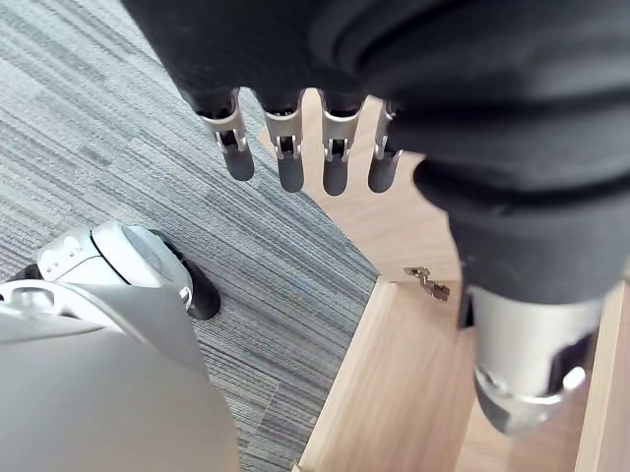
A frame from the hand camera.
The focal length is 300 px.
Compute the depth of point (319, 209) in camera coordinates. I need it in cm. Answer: 69.1 cm
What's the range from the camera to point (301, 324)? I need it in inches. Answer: 25.1 in
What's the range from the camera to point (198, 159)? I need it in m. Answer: 0.581 m
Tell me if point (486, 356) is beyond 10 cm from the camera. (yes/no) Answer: No
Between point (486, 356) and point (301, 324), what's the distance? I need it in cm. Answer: 60.1 cm
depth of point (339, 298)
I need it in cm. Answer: 68.9 cm
